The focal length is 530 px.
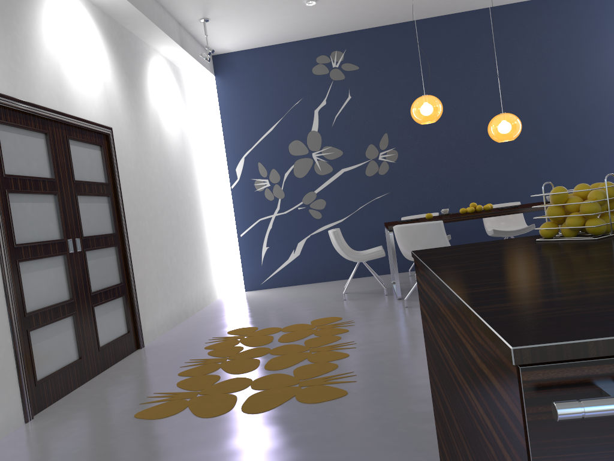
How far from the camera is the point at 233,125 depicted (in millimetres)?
7794

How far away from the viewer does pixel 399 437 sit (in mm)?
2343

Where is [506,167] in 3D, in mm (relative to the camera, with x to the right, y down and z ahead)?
(2787, -873, 7410)

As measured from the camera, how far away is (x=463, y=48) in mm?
7399

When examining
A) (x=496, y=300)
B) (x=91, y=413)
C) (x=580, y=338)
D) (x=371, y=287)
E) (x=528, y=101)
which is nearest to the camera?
(x=580, y=338)

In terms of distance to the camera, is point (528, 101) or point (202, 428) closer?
point (202, 428)

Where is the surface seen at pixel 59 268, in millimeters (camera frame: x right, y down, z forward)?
(-1801, 272, 3862)

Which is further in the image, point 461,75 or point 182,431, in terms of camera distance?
point 461,75

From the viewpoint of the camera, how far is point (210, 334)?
5.16 m

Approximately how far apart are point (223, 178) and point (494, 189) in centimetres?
397

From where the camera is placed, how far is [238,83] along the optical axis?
7.75 m

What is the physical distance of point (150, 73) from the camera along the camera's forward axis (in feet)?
19.9

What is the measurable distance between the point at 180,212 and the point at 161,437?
158 inches

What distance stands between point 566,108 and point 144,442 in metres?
6.92

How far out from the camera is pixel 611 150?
7252mm

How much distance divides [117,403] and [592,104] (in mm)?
6997

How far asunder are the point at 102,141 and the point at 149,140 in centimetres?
105

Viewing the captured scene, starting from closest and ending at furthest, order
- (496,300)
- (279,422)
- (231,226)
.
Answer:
1. (496,300)
2. (279,422)
3. (231,226)

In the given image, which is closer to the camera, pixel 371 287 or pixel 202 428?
pixel 202 428

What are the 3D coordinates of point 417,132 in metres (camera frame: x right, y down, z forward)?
(1.56, -1.39, 7.52)

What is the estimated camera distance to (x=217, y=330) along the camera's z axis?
529 cm

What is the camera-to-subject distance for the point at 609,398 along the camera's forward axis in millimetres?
552

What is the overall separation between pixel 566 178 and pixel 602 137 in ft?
2.35
